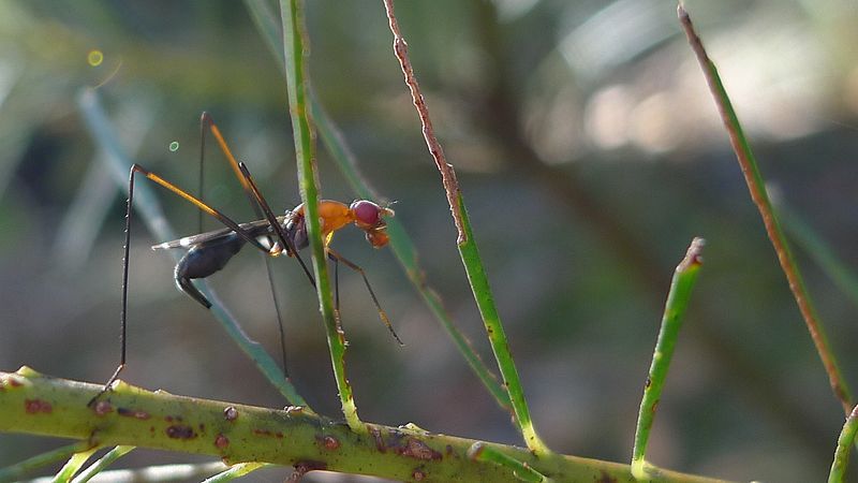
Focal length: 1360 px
The depth of the vertical green stalk at pixel 496,332 is 5.6 centimeters.
The estimated distance from the vertical green stalk at pixel 496,332 to the green plant stem at pixel 664,350 is 0.7 centimeters.
In this image, the depth of the green plant stem at pixel 664,350 is roughly 5.4 centimeters.
The camera is separated from the spot at 159,409 by 5.5 centimeters.
The depth at the spot at 128,399 is 5.5 centimeters.
